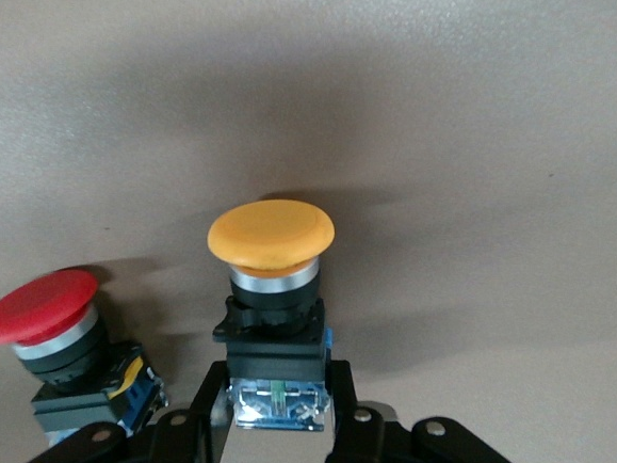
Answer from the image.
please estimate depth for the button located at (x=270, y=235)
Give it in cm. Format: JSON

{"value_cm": 12.7}

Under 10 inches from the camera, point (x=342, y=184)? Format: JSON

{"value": true}

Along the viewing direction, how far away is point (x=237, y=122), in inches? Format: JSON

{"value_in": 5.4}

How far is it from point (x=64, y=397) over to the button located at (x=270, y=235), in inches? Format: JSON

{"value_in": 4.1}

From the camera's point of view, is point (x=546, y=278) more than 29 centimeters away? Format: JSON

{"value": false}

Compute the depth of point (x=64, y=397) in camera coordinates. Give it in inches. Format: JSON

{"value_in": 6.0}

